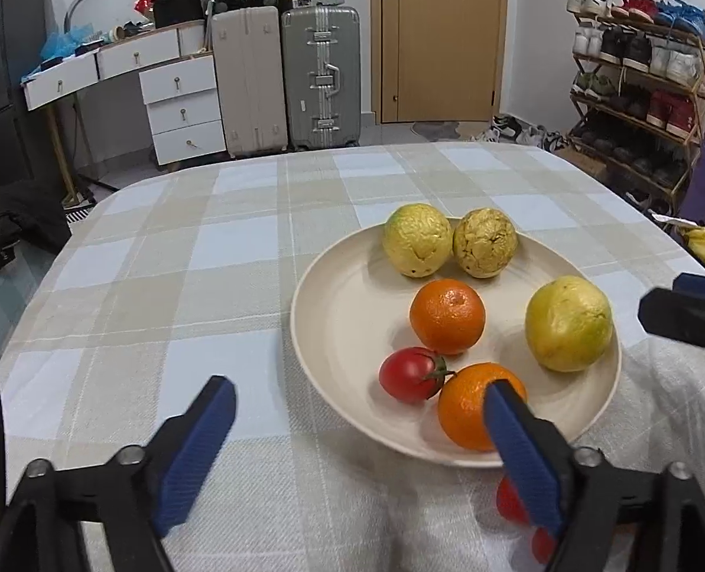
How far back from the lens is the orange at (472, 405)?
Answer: approx. 15.8 centimetres
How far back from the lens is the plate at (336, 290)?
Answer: approx. 26.3 centimetres
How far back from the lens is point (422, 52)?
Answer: approx. 210.0 centimetres
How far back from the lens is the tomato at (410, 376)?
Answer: approx. 18.2 centimetres
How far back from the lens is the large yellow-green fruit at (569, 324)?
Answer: approx. 17.4 centimetres
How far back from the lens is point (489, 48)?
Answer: approx. 210.8 centimetres
